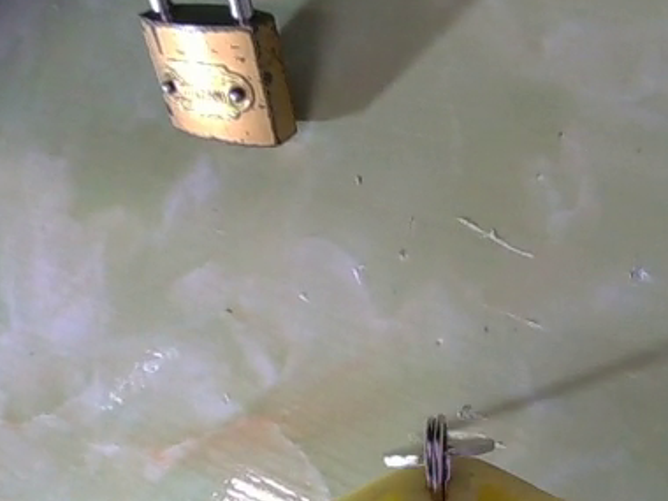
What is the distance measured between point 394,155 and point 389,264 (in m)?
0.022

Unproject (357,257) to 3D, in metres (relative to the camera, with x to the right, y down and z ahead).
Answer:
(0.005, 0.001, 0.139)

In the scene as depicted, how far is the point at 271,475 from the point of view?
0.140 m

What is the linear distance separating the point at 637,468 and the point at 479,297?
0.131ft

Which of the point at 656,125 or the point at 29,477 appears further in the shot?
the point at 29,477

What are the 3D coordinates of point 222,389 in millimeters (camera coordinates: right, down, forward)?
(-23, 29, 148)

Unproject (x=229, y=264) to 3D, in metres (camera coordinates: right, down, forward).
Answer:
(-0.022, 0.003, 0.153)

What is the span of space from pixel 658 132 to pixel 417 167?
0.152ft

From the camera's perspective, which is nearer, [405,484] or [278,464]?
[405,484]

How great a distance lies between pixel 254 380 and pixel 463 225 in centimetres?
5.4

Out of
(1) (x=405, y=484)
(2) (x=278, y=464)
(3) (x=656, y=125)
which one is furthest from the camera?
(2) (x=278, y=464)

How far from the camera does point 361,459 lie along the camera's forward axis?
0.131m

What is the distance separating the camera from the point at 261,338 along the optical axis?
0.479 ft

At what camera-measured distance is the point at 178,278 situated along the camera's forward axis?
15.9 centimetres

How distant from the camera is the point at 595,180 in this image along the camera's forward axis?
4.70 inches

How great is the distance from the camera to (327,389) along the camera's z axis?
13.7cm

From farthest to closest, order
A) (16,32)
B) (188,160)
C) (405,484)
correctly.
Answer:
(16,32) > (188,160) > (405,484)

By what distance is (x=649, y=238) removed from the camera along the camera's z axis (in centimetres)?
11.3

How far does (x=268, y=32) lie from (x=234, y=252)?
0.047m

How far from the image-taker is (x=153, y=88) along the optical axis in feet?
0.567

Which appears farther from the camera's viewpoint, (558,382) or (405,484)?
(558,382)

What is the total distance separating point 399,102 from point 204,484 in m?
0.088

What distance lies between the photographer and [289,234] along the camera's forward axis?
14.8 centimetres
